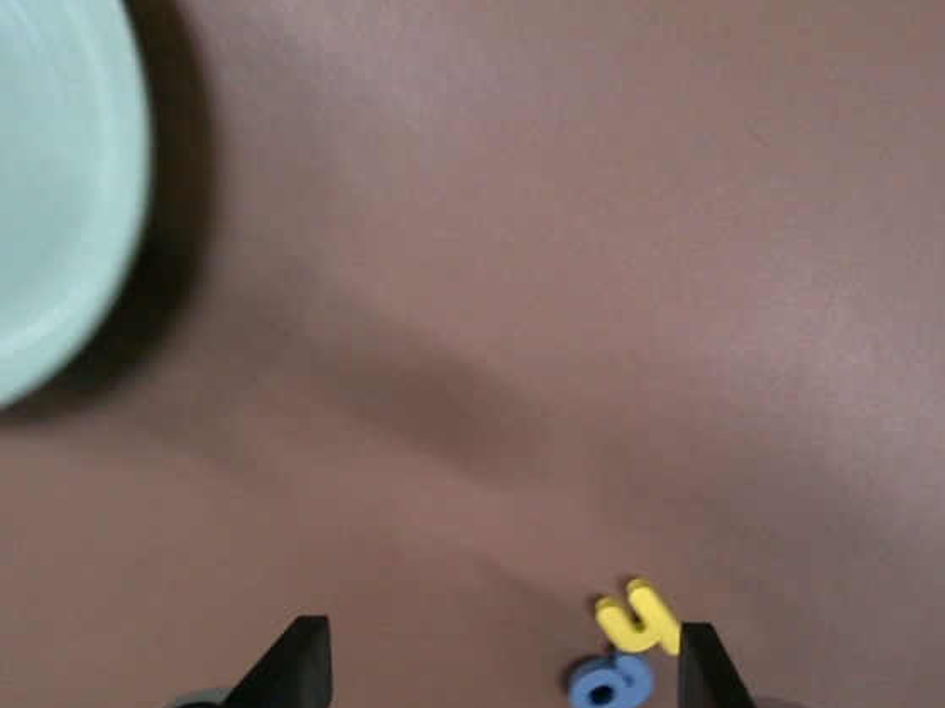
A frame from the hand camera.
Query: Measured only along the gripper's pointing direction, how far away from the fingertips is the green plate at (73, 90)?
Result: 1.9 inches
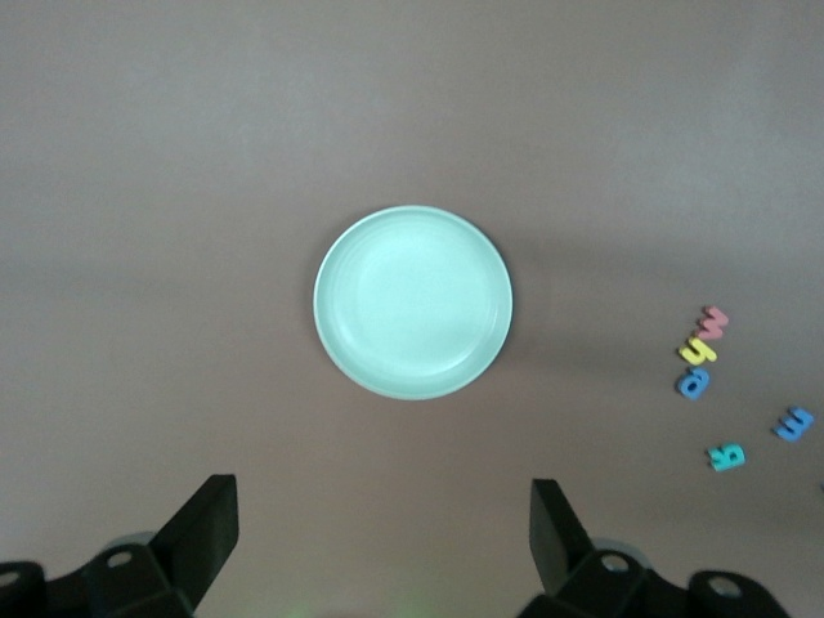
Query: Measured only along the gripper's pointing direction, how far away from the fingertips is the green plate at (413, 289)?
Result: 14.2 inches
